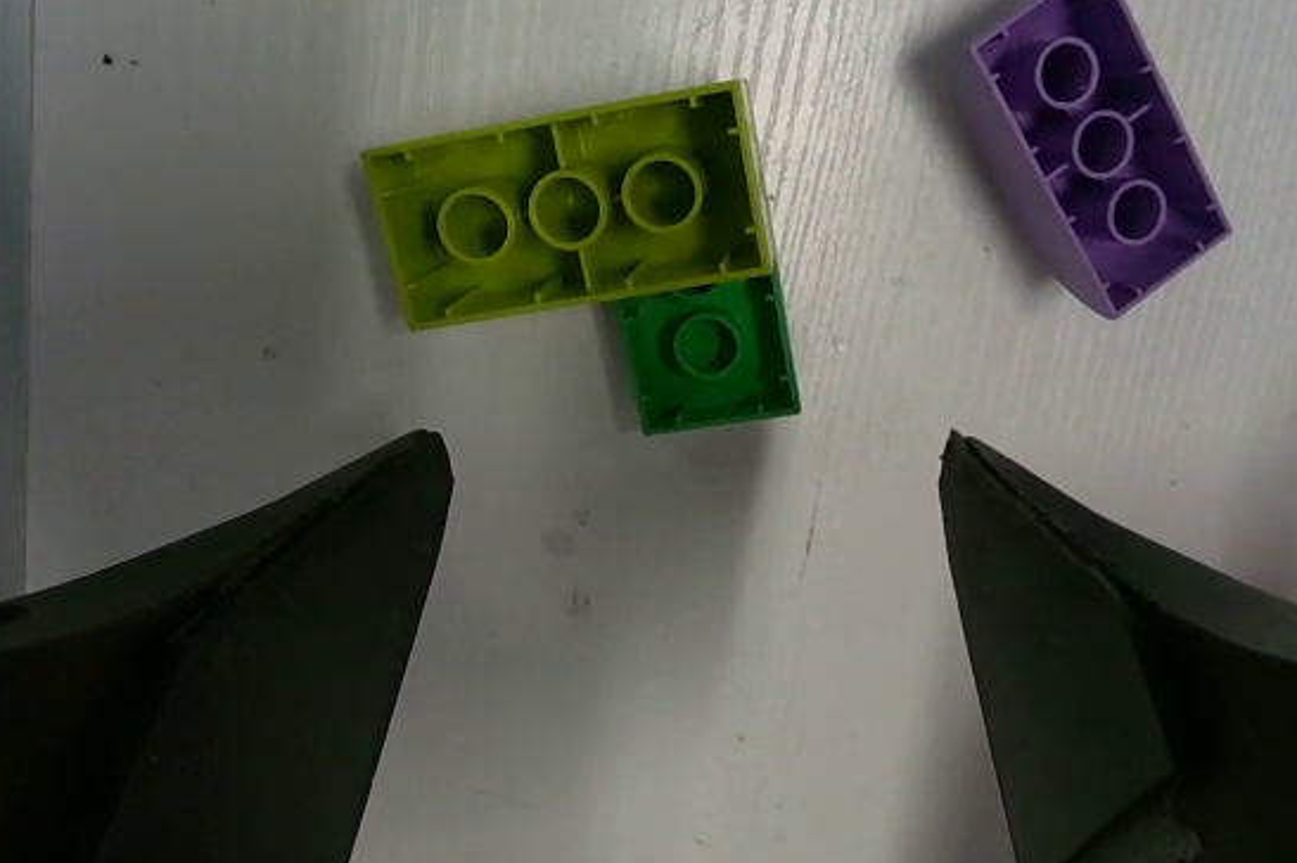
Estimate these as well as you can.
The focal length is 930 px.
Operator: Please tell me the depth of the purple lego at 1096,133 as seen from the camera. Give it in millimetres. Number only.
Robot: 184
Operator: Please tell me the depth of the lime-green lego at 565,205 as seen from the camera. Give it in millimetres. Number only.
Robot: 159
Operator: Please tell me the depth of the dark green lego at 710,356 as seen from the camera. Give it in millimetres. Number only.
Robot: 179
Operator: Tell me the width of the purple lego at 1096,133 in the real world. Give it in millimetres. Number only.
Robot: 34
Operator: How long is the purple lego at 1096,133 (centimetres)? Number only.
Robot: 6.2
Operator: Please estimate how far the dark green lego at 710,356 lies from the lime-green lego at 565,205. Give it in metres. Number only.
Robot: 0.041
